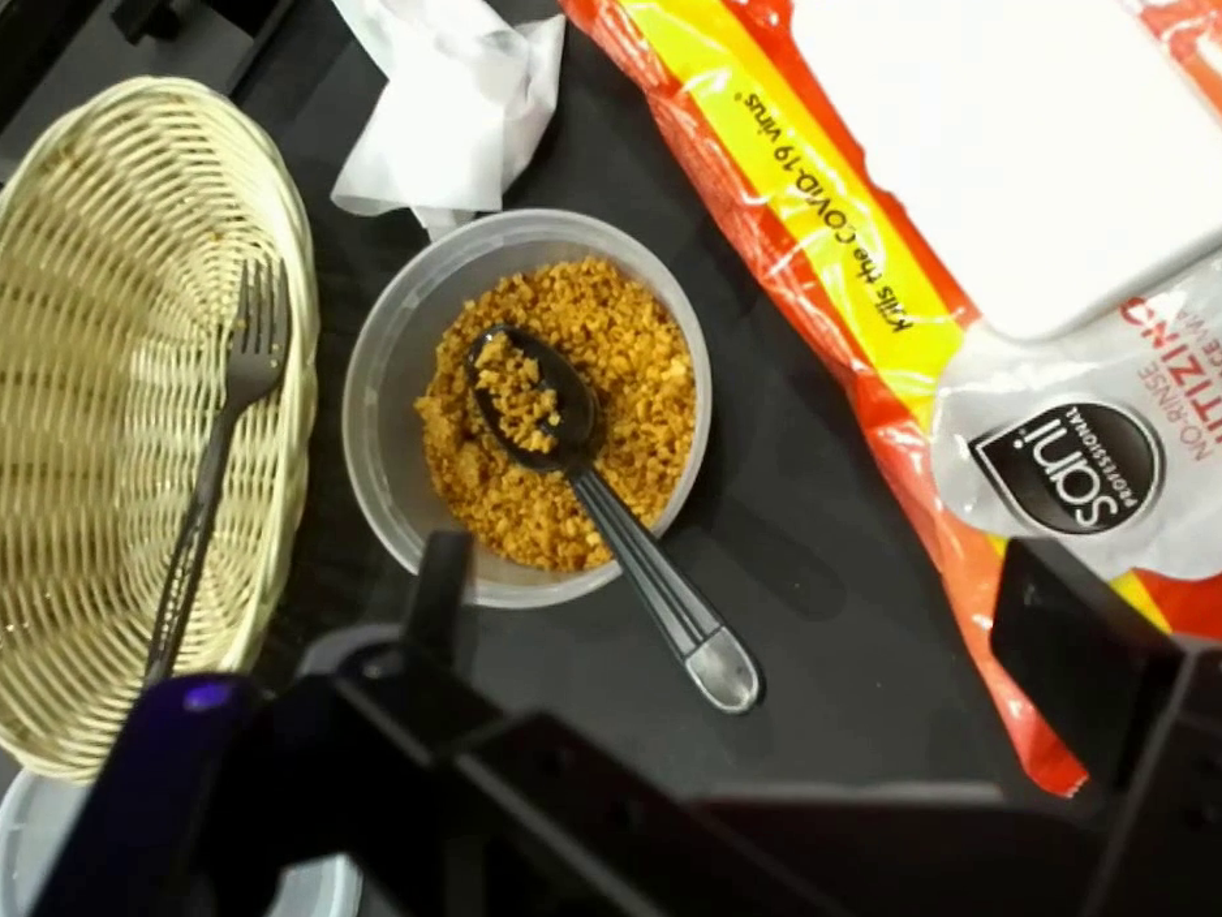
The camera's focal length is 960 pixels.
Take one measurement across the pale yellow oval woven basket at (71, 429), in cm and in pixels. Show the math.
Actual span ≈ 23.8 cm
Opposite edges: (77, 780), (165, 77)
Span in pixels = √((165 - 77)² + (780 - 77)²) = 708 px
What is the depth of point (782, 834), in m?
0.087
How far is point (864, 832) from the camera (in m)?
0.090
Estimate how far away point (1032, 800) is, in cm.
26.0
